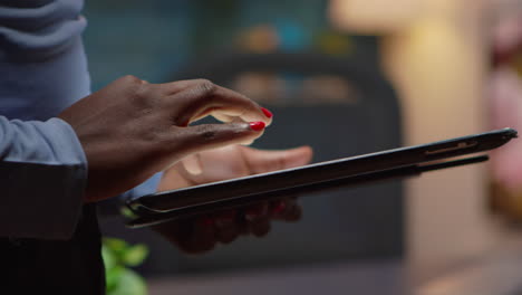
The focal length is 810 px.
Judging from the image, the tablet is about 240 millimetres long.
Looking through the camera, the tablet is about 493 millimetres away.
